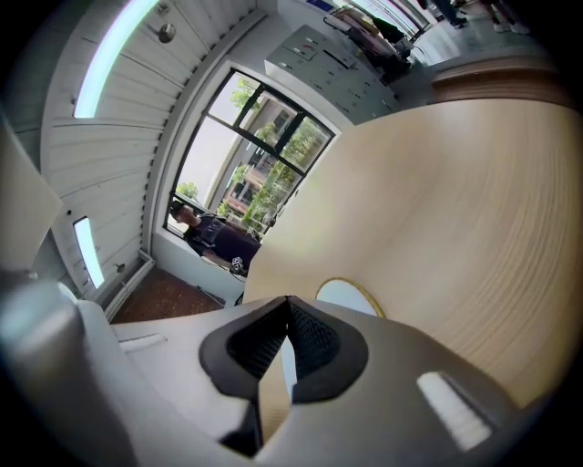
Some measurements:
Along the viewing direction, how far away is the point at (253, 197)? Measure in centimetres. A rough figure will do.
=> 253 cm
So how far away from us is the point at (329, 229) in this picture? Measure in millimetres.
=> 309 mm
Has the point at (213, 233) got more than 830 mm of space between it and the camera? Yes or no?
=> yes
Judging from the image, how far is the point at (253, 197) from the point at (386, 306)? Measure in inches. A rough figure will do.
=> 104 in
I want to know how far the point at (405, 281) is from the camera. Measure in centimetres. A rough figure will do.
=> 12 cm
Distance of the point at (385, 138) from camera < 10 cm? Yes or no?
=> no
